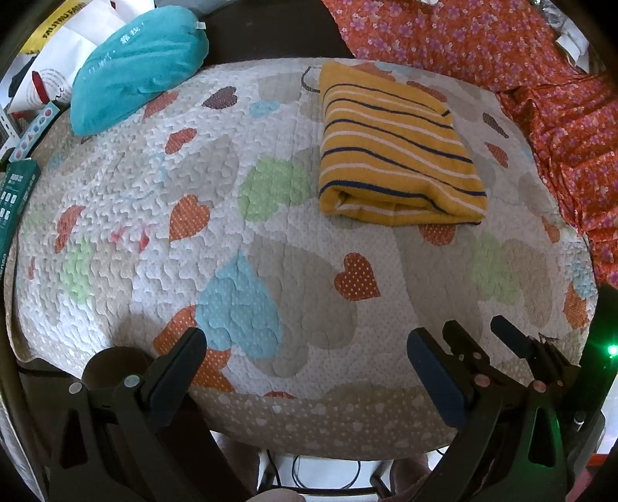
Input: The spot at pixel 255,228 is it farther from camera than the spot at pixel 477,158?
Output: no
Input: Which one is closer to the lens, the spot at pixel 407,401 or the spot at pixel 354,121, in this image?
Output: the spot at pixel 407,401
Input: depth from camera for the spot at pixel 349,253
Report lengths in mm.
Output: 223 millimeters
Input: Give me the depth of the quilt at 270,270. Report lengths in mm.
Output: 218 millimeters
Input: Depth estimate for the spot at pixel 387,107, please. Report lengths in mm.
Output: 231 millimeters
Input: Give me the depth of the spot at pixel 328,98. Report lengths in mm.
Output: 245 millimeters
